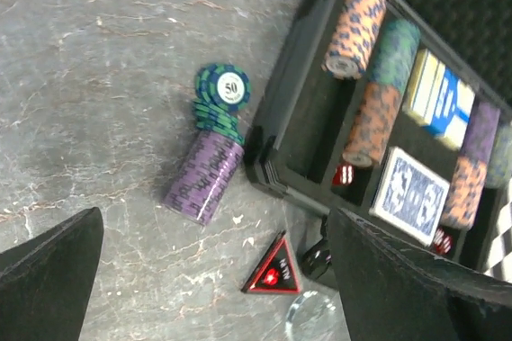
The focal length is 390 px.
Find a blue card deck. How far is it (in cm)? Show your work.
Location: (410, 199)
Edges: (400, 228), (420, 164)
Span in pixels = sqrt((420 - 400)^2 + (228 - 164)^2) = 67 px
Actual span: about 6.6 cm
Depth = focal length * actual span / span in pixels = 390 * 6.6 / 67 = 38.4 cm
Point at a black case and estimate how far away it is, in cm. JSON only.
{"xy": [503, 4], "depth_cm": 39.2}
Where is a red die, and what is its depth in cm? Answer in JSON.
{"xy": [344, 172], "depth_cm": 34.5}
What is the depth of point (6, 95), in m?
0.263
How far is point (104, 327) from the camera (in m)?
0.297
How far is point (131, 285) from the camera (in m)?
0.307
